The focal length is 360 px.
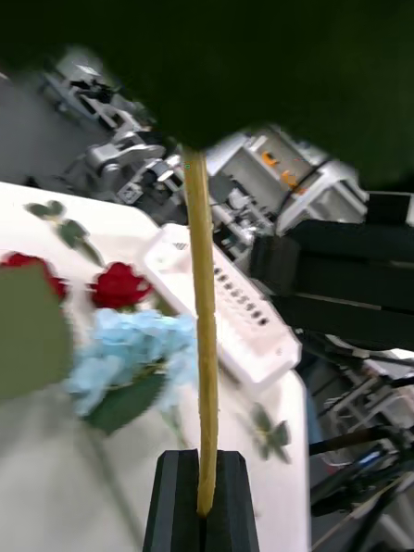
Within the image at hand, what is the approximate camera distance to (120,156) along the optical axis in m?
2.067

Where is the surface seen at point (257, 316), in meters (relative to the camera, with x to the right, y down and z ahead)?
(0.128, 0.102, 0.917)

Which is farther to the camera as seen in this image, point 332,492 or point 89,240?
point 332,492

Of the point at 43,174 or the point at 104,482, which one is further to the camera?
the point at 43,174

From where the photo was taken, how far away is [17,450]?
292 mm

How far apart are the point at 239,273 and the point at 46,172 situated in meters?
2.528

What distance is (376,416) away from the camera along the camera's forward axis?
12.895 feet

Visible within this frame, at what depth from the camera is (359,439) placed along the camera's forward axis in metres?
1.265

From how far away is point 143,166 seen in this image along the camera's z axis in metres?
2.154

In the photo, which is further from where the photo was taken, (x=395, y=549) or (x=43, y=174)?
(x=43, y=174)

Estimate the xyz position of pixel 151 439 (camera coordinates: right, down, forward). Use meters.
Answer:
(-0.065, 0.191, 0.419)

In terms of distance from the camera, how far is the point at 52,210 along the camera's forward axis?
0.652 meters

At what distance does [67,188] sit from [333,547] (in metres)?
2.572

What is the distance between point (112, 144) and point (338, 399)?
327.6 cm

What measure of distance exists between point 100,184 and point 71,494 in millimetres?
2059

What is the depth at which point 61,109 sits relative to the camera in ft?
15.716

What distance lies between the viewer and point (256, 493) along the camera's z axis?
1.614ft
